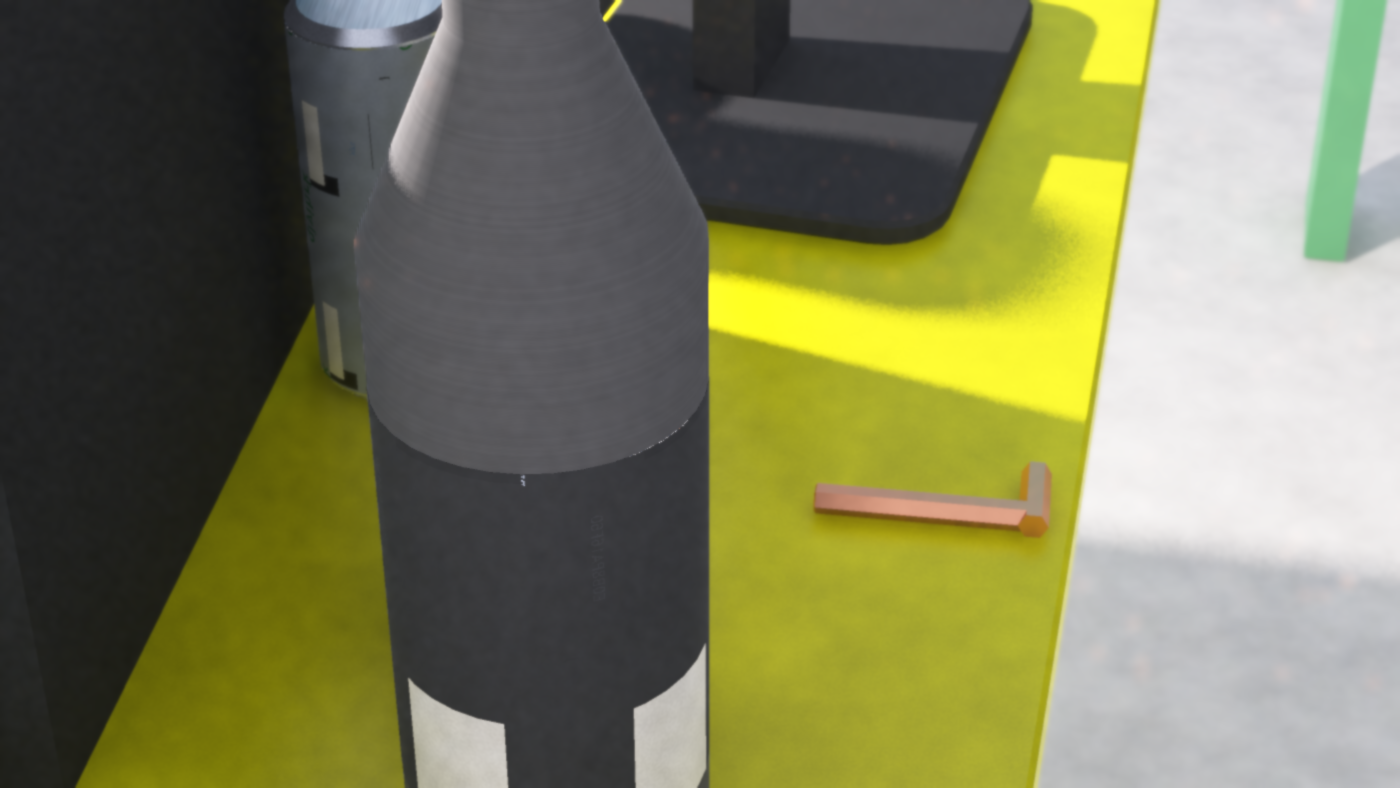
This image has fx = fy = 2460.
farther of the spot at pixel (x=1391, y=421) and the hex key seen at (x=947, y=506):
spot at pixel (x=1391, y=421)
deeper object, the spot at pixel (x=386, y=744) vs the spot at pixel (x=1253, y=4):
spot at pixel (x=1253, y=4)
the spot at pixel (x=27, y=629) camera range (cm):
61.7
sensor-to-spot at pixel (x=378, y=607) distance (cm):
71.8
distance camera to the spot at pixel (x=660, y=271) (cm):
50.7
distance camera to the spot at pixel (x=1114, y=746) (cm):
186.2
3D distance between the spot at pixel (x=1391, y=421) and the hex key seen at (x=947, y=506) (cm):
157.4
